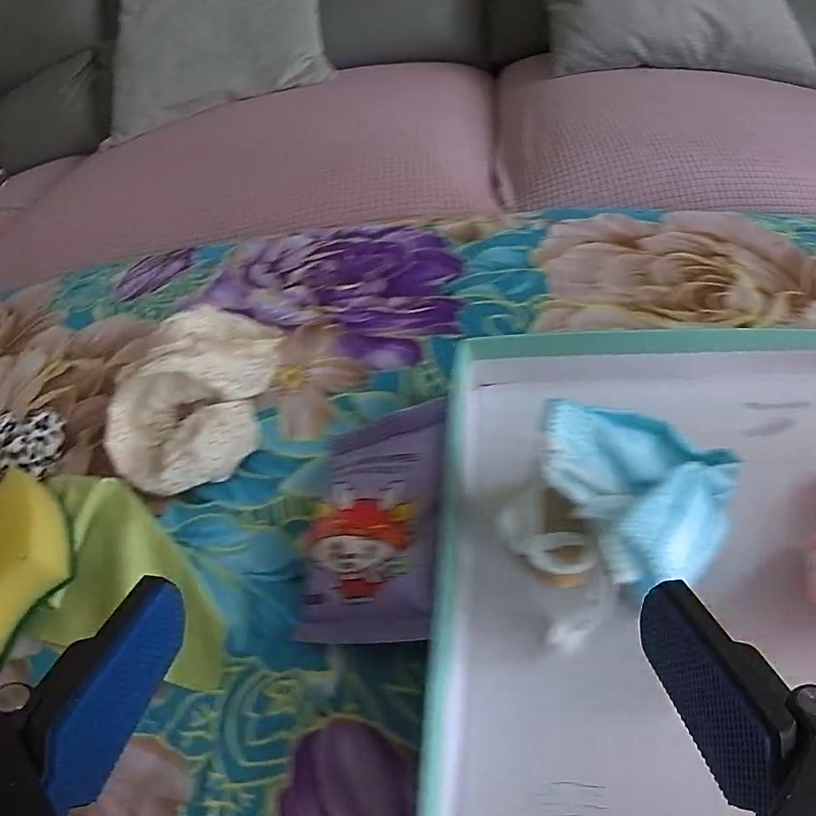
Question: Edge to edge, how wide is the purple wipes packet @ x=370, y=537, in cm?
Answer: Around 5.0 cm, I'd say.

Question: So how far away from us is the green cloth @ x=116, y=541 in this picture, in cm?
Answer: Estimated at 23.5 cm.

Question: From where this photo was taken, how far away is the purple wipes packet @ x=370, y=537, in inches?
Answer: Around 8.1 in.

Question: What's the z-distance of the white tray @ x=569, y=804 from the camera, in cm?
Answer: About 14.7 cm.

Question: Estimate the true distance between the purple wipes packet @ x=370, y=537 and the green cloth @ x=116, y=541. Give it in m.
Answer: Just about 0.130 m.

